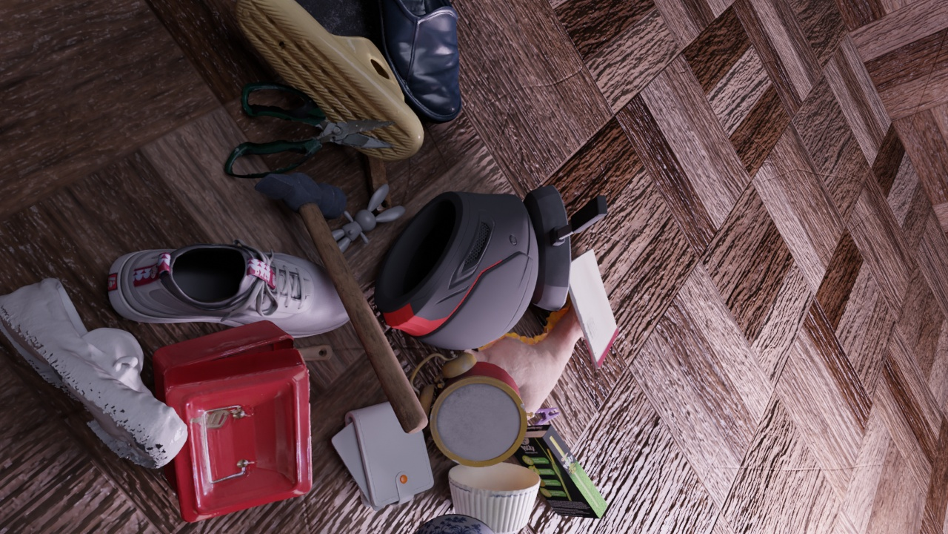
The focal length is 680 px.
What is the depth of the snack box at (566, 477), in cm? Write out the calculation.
Opposite edges: (530, 425), (595, 518)
Actual size across the view ≈ 15.6 cm
Size in pixels = √((595 - 530)² + (518 - 425)²) = 113 px
Depth = focal length × actual size / size in pixels = 680 × 15.6 / 113 = 93.9 cm
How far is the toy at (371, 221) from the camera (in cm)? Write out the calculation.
Opposite edges: (340, 251), (402, 206)
Actual size across the view ≈ 9.6 cm
Size in pixels = √((402 - 340)² + (251 - 206)²) = 77 px
Depth = focal length × actual size / size in pixels = 680 × 9.6 / 77 = 84.8 cm
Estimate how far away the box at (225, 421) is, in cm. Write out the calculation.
Opposite edges: (231, 328), (231, 513)
Actual size across the view ≈ 17.7 cm
Size in pixels = 513 - 328 = 185 px
Depth = focal length × actual size / size in pixels = 680 × 17.7 / 185 = 65.1 cm
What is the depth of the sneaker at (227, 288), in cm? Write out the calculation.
Opposite edges: (107, 274), (340, 297)
Actual size across the view ≈ 24.3 cm
Size in pixels = √((340 - 107)² + (297 - 274)²) = 234 px
Depth = focal length × actual size / size in pixels = 680 × 24.3 / 234 = 70.6 cm
